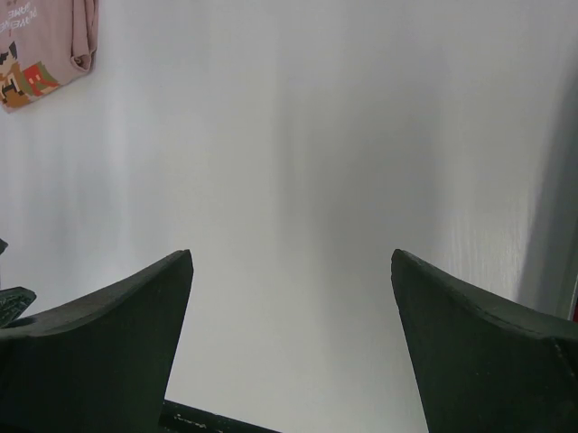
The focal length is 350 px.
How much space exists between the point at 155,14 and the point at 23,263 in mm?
496

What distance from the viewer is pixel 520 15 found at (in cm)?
27.3

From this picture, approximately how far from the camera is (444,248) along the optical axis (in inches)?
11.90

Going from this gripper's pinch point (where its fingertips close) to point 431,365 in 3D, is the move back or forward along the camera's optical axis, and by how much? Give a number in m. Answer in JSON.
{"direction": "back", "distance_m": 0.042}

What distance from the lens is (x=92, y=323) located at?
77 millimetres

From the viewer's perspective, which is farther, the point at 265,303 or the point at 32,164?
the point at 32,164

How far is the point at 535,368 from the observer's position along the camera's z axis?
0.061m

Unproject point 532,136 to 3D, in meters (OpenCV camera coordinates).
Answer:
(0.185, -0.064, 0.271)

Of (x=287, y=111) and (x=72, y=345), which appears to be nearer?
(x=72, y=345)

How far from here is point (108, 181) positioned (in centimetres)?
50.9

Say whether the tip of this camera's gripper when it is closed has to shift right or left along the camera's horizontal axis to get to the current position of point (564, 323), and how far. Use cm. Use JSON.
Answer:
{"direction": "right", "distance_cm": 5.8}

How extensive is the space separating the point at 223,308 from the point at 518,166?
12.99 inches

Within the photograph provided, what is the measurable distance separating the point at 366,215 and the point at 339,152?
66 mm

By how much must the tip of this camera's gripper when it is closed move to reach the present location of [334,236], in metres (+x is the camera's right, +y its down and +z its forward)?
(0.042, 0.001, 0.199)

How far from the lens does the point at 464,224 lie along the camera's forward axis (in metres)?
0.295

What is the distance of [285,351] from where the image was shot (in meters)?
0.378

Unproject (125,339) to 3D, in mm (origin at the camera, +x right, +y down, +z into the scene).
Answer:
(-44, 31, 91)

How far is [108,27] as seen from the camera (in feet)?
1.655

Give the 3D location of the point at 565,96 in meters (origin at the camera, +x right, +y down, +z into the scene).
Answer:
(0.204, -0.091, 0.261)

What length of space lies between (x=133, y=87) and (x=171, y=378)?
39.5 centimetres

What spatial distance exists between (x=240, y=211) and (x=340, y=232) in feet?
0.395

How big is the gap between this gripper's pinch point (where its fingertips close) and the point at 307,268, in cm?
21.7

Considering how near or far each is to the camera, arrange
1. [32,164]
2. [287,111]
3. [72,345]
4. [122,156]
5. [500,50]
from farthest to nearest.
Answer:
1. [32,164]
2. [122,156]
3. [287,111]
4. [500,50]
5. [72,345]

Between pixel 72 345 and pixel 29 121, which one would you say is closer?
pixel 72 345

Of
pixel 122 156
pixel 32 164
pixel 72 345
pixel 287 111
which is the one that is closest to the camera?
pixel 72 345

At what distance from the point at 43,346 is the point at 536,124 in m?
0.325

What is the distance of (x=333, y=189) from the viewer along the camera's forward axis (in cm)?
34.8
